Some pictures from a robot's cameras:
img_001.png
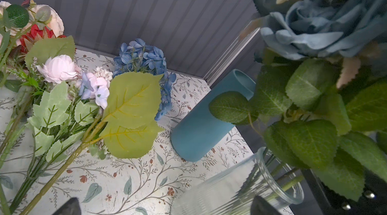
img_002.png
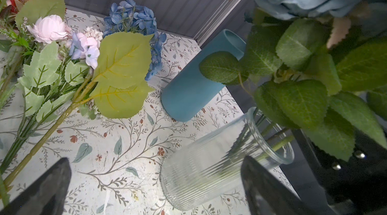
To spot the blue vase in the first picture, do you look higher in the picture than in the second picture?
no
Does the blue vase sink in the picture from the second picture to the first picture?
yes
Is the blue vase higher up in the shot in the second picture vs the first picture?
yes
